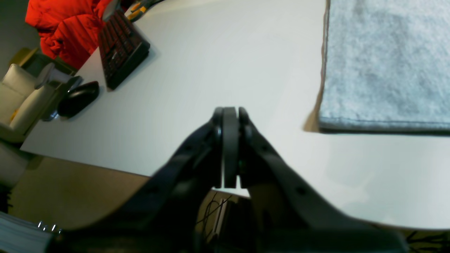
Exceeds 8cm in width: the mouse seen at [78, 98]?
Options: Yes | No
No
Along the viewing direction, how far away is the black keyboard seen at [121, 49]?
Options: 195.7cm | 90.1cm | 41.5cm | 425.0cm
41.5cm
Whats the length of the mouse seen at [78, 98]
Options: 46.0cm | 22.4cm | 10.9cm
10.9cm
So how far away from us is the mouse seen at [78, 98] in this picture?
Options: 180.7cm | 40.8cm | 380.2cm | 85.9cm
40.8cm
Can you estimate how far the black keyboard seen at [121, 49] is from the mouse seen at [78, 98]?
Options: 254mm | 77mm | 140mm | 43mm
140mm
